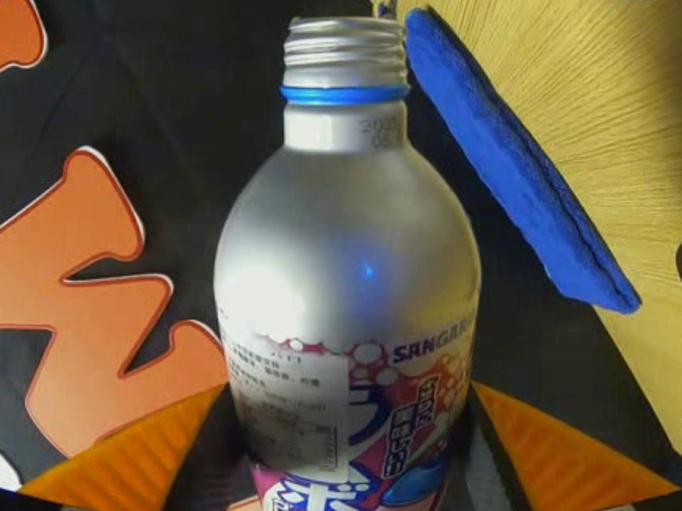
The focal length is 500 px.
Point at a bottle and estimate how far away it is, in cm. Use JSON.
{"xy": [345, 250], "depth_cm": 9.4}
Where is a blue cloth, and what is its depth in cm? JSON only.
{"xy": [511, 163], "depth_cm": 45.2}
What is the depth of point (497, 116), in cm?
44.2
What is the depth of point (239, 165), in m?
0.573
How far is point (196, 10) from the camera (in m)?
0.594
